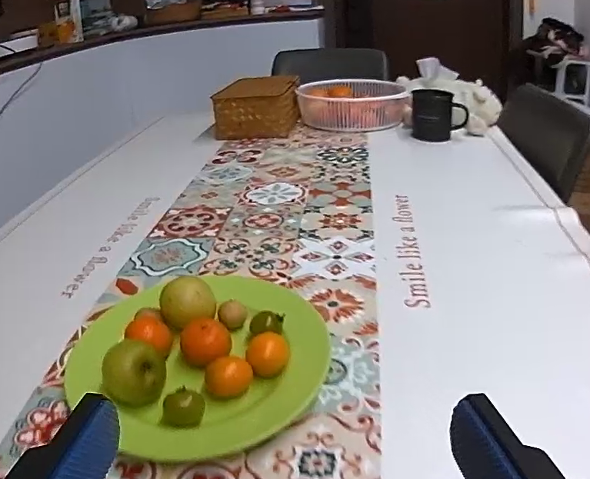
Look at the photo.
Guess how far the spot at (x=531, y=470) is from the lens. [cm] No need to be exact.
8 cm or so.
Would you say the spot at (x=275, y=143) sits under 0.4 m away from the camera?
Nope.
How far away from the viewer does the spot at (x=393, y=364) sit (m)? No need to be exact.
Maybe 0.37 m.
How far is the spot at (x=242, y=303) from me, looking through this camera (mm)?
The spot at (x=242, y=303) sits about 431 mm away.
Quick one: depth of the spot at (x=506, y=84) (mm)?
The spot at (x=506, y=84) sits about 2133 mm away.
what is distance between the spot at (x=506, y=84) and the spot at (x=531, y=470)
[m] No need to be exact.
They're about 2.44 m apart.
